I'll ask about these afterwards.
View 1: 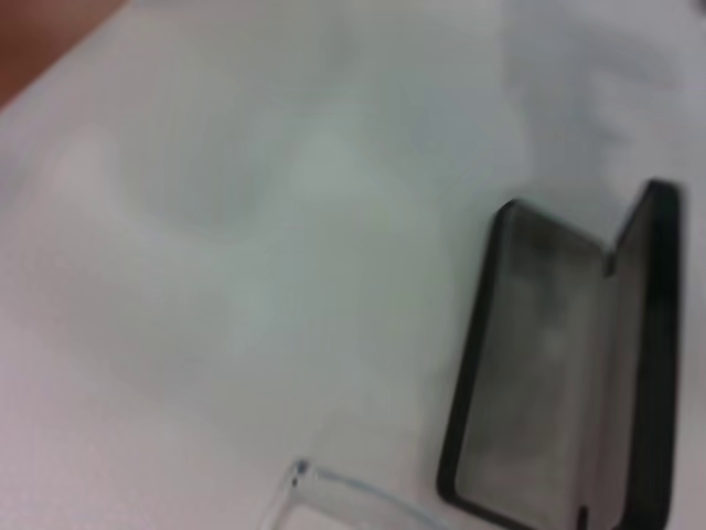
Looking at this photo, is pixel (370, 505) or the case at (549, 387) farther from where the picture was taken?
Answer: The case at (549, 387).
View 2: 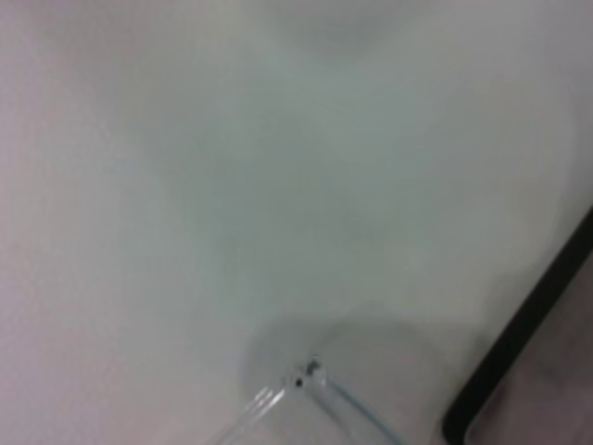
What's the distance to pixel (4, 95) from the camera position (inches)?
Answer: About 6.7 inches.
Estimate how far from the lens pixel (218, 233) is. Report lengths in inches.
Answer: About 7.6 inches.
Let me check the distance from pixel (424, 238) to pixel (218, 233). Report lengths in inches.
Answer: About 3.2 inches.
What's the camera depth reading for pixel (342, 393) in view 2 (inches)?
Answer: About 8.2 inches.
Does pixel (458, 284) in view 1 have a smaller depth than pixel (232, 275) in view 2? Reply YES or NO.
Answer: NO.
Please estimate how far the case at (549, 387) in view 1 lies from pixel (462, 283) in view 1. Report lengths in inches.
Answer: About 2.4 inches.
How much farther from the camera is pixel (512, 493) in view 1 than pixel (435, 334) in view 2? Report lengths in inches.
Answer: 2.5 inches.
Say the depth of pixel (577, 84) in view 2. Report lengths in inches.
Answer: About 9.6 inches.
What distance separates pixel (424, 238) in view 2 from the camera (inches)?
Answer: About 8.6 inches.
